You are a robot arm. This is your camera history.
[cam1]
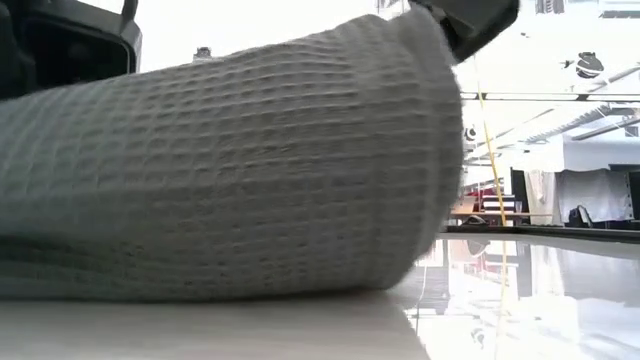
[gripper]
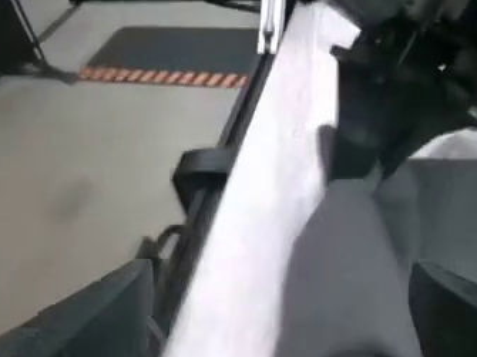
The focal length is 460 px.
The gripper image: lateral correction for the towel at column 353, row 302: Right.
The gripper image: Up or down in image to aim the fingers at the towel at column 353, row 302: Down.
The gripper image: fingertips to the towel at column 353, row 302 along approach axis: 4 in.
